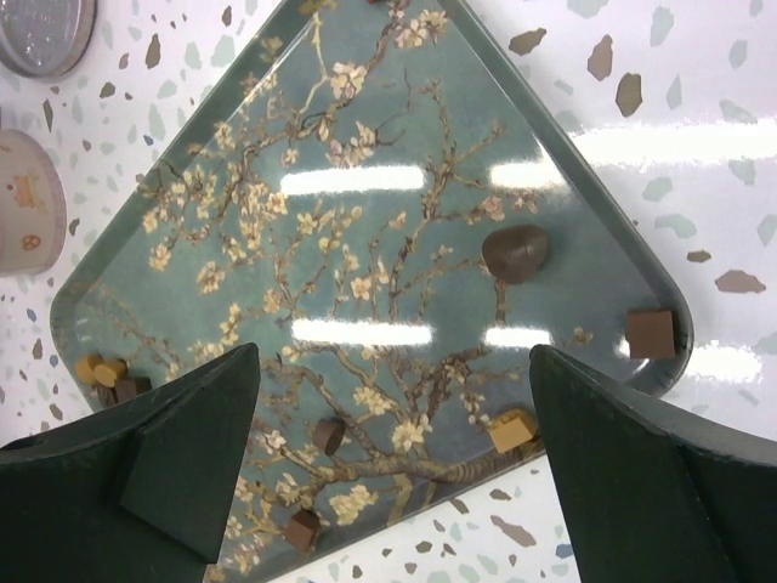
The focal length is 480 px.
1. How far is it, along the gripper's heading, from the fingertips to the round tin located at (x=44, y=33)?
approx. 33.8 centimeters
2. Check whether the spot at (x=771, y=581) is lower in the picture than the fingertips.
yes
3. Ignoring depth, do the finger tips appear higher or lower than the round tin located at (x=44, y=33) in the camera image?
lower
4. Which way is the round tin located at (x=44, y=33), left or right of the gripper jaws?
left
